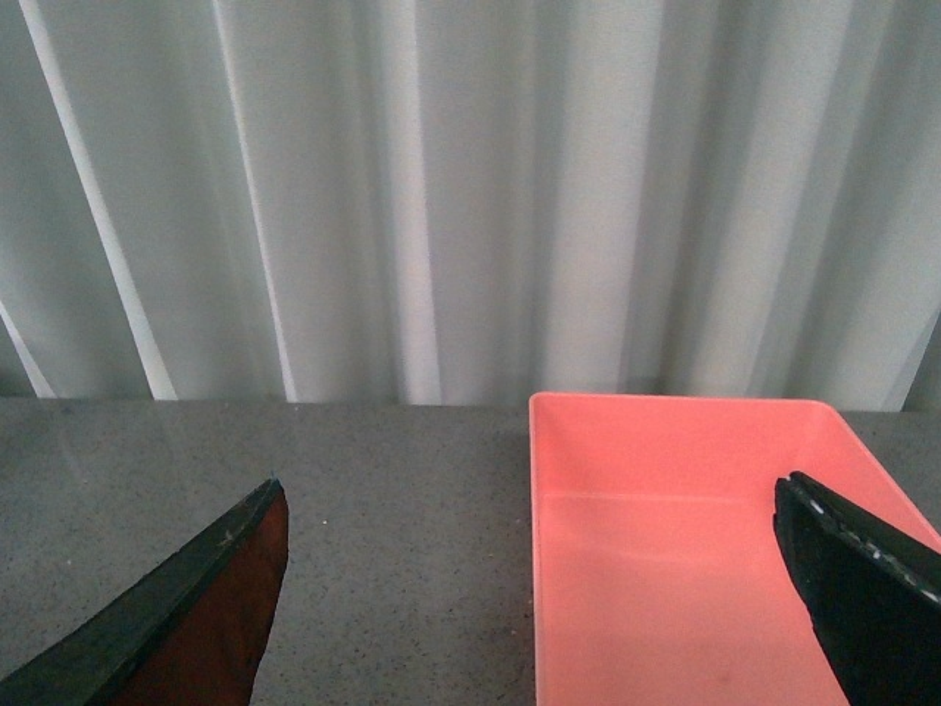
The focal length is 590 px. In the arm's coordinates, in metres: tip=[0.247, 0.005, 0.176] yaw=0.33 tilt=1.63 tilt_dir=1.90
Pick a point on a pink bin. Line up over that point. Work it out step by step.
Pink bin: at (668, 602)
Where the gripper would land: below the image
Offset right in the image ≈ 0.130 m
Offset up in the image ≈ 0.221 m
Image right, in the arm's axes = (cos(yaw), sin(yaw)) = (cos(0.33), sin(0.33)) = (0.946, 0.324)
Image up, in the arm's axes = (-sin(yaw), cos(yaw)) = (-0.324, 0.946)
Move = offset right · image right + offset up · image up = 0.130 · (0.946, 0.324) + 0.221 · (-0.324, 0.946) = (0.051, 0.251) m
New position = tip + move = (0.247, 0.005) + (0.051, 0.251) = (0.298, 0.256) m
Length of the move = √(0.051² + 0.251²) = 0.256 m
Already lined up (within 0.02 m)? 0.256 ≥ 0.02, so no
